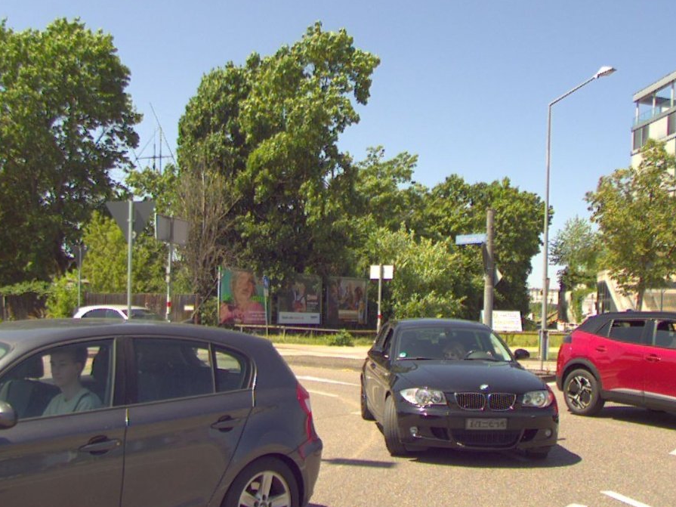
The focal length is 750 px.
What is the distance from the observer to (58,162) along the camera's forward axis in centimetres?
5366

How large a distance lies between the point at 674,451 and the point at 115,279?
109 feet

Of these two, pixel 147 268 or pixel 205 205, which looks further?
pixel 147 268

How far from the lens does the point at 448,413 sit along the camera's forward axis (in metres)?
7.34

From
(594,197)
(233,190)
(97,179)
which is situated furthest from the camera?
(97,179)

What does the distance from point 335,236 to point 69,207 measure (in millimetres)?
19954

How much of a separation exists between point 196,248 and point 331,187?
8.49 m

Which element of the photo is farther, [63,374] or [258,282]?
[258,282]

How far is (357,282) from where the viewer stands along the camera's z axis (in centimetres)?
4481

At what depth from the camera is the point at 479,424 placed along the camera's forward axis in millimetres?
7386

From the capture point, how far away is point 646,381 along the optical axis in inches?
417

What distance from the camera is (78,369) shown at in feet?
13.1

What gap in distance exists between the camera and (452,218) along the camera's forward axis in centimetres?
7349

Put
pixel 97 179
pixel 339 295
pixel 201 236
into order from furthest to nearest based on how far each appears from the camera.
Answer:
1. pixel 97 179
2. pixel 339 295
3. pixel 201 236

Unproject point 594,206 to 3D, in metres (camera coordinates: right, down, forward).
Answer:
(10.61, -1.82, 32.95)

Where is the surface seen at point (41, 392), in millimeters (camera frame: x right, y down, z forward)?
(-1808, 811, 4367)

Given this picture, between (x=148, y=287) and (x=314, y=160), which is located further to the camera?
(x=314, y=160)

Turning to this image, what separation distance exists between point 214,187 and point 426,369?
31.1m

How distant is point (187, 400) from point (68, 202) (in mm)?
48233

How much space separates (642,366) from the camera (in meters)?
10.7

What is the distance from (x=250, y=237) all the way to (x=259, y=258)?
46.0 inches

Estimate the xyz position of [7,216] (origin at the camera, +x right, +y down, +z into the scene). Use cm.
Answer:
(-2391, -263, 5232)

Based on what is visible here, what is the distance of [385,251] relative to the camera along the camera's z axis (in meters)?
47.2
